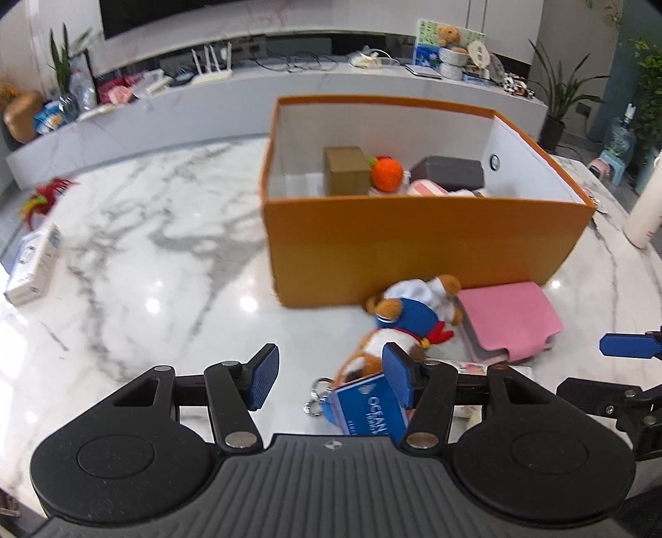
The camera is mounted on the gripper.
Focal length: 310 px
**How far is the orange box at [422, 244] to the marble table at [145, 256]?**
11.8in

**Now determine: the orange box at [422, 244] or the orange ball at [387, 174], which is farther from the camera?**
the orange ball

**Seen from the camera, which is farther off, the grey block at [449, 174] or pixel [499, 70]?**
pixel [499, 70]

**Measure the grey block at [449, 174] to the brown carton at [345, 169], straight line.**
4.6in

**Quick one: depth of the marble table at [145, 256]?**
12.3in

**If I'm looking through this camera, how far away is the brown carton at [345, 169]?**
12.3in

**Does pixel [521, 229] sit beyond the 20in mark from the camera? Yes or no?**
no

